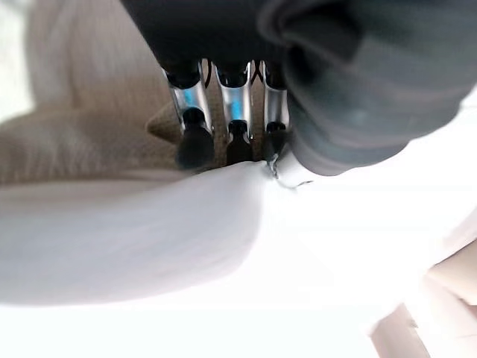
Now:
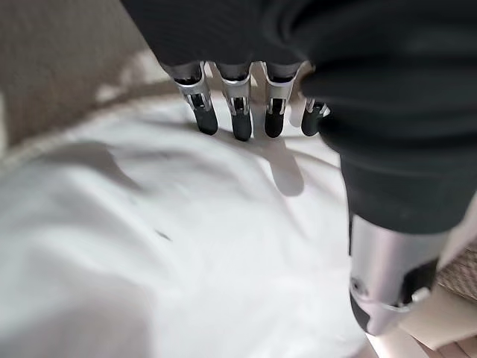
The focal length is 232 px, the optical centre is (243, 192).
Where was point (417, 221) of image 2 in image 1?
on the gripper
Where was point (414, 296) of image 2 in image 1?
moved
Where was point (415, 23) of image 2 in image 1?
on the gripper
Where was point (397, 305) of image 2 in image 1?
moved
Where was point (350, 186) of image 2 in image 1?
on the gripper
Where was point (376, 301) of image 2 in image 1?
moved
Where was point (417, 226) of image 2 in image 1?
on the gripper
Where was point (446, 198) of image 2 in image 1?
on the gripper
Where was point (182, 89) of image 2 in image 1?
moved
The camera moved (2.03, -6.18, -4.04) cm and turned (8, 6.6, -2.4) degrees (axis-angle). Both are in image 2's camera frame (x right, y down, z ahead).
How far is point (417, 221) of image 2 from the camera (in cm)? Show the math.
Match in image 1: it moves with the camera, so can't triangulate
Depth by eye ≈ 6.7 cm
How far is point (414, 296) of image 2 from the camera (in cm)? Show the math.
Match in image 1: it moved, so can't triangulate
Depth by eye ≈ 8.4 cm
